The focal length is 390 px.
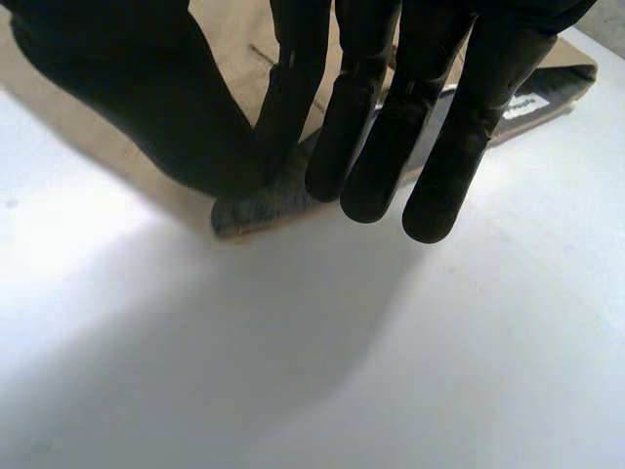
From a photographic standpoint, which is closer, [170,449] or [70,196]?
[170,449]

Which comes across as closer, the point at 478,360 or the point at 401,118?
the point at 401,118

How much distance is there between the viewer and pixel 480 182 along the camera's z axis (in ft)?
0.729

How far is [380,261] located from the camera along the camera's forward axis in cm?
16.0

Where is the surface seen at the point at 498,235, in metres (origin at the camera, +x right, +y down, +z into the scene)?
(0.098, 0.002, 0.198)

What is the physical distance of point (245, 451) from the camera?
0.349ft

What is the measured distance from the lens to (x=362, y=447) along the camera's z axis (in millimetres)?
117

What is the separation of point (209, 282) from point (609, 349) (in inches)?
7.24

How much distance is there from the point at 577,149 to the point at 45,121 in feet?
1.116

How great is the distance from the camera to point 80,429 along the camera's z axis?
0.099 m

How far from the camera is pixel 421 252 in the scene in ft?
0.562

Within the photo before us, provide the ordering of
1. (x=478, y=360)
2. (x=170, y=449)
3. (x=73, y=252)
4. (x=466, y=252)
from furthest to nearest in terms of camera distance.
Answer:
(x=466, y=252)
(x=478, y=360)
(x=73, y=252)
(x=170, y=449)

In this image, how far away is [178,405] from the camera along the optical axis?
0.356 ft

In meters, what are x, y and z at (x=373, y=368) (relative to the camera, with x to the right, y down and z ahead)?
(0.022, 0.048, 0.133)

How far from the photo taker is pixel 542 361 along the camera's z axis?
0.160 meters

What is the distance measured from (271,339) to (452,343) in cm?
7.2

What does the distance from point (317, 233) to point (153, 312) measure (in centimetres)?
6.8

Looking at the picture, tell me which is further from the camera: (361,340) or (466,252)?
(466,252)

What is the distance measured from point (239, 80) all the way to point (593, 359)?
214 mm

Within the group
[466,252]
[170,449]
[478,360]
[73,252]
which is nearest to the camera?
[170,449]

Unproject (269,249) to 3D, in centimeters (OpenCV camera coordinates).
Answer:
(-1.5, 0.7, 14.5)

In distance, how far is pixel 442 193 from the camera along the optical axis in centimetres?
10.9

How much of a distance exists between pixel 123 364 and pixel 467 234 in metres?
0.159
